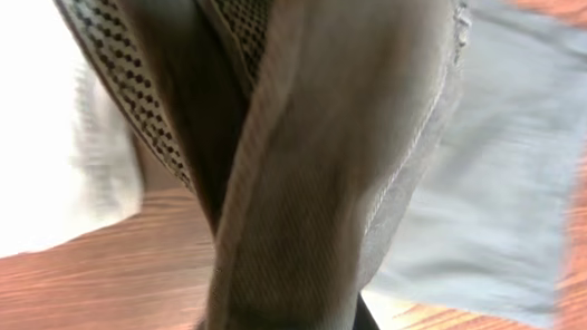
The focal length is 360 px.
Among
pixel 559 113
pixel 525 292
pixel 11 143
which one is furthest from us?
pixel 525 292

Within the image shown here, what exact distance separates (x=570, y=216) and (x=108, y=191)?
45.4cm

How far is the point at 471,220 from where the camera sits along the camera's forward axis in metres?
0.368

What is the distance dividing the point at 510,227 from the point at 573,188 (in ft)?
0.261

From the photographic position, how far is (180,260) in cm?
34.4

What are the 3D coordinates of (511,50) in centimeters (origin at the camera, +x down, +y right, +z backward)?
(-10.9, 20.9, -33.4)

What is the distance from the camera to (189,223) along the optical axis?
1.107ft

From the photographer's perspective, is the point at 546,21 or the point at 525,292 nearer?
the point at 546,21

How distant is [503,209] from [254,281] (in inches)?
14.76

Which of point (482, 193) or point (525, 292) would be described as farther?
point (525, 292)

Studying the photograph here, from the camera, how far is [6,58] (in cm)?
24.4

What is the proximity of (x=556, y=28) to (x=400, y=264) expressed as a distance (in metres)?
0.277

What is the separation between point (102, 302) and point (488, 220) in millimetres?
388

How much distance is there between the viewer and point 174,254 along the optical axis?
1.124ft

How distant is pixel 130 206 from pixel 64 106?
94mm

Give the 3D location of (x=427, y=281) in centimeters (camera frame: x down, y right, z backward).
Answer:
(12.2, 14.1, -37.8)

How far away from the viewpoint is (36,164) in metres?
0.260

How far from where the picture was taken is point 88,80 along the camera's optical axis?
263mm

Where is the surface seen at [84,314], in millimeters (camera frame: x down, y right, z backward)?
(140, -195, -346)

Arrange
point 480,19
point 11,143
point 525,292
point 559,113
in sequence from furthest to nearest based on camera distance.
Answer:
point 525,292 → point 559,113 → point 480,19 → point 11,143

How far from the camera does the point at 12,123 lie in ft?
0.829

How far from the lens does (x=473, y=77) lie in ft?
1.101

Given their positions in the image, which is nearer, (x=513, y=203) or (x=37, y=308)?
(x=37, y=308)
